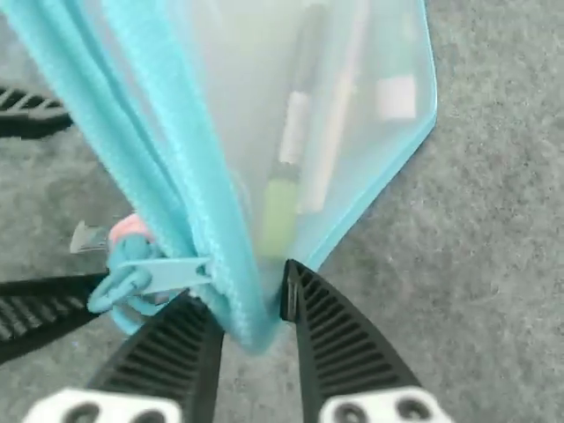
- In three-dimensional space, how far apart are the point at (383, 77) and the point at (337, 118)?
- 0.039 m or so.
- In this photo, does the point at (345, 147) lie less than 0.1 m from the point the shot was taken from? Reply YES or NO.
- NO.
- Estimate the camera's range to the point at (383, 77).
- Its depth is about 0.236 m.
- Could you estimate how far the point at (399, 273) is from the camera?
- 0.231 m from the camera.
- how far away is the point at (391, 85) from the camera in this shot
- 0.237 m from the camera.
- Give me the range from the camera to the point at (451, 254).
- Its depth is about 0.238 m.
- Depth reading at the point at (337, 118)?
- Depth: 0.227 m.
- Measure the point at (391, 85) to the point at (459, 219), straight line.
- Best guess: 0.091 m.
